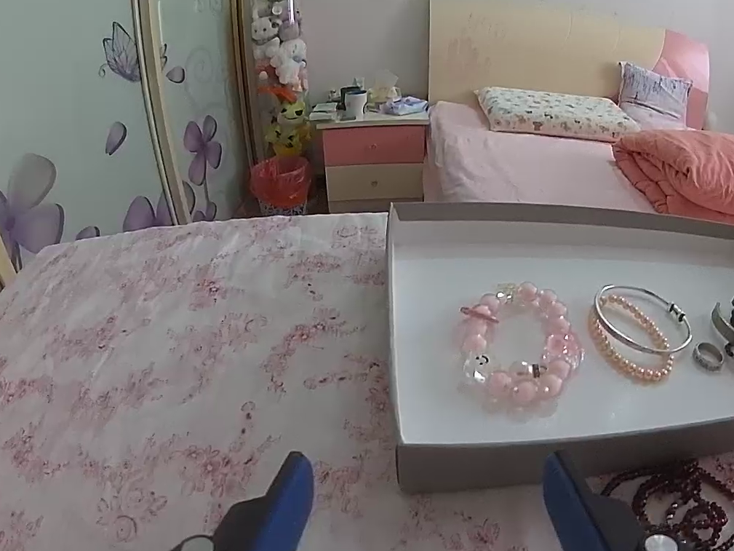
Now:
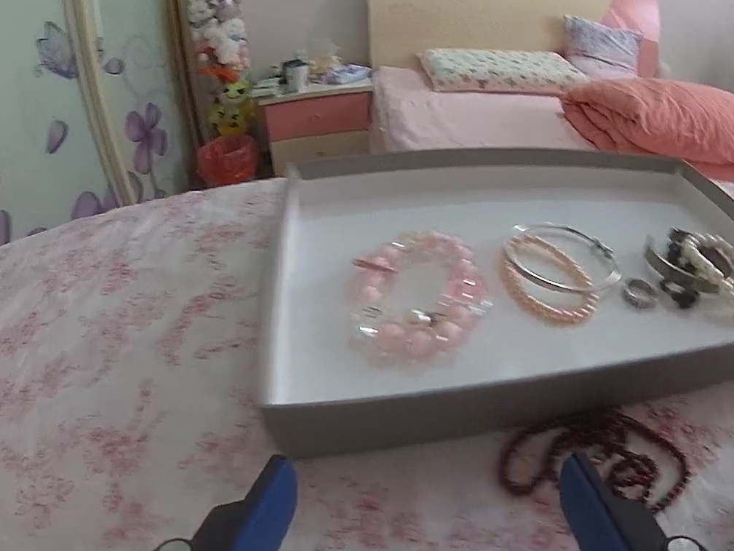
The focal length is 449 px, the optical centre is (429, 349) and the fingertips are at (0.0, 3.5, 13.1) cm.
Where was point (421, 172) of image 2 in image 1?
[511, 224]
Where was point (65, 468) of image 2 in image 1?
[157, 482]
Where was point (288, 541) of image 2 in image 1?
out of view
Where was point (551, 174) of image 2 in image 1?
[629, 235]
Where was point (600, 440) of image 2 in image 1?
[679, 489]
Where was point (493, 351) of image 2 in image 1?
[587, 403]
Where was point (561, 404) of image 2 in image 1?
[647, 455]
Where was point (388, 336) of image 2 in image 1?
[499, 384]
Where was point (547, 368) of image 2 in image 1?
[635, 423]
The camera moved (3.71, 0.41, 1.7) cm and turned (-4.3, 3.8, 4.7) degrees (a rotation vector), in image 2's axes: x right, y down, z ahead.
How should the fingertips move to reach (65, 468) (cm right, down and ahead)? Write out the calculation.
Match in image 1: (157, 482)
Lens distortion: too large to triangulate
Depth ≈ 15.1 cm
Right of the camera ≈ -16.9 cm
Down from the camera ≈ 5.5 cm
From the fingertips = (right, down, depth) - fingertips = (-16.9, 5.5, 15.1) - (0.0, 3.5, 13.1) = (-16.9, 2.0, 2.0) cm
Between the fingers? no
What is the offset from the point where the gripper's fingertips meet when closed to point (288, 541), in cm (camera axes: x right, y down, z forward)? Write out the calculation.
Match in image 1: out of view, so can't triangulate
Depth ≈ 14.2 cm
Right of the camera ≈ -5.0 cm
Down from the camera ≈ 6.7 cm
From the fingertips = (right, down, depth) - fingertips = (-5.0, 6.7, 14.2) - (0.0, 3.5, 13.1) = (-5.0, 3.2, 1.1) cm
Between the fingers? no
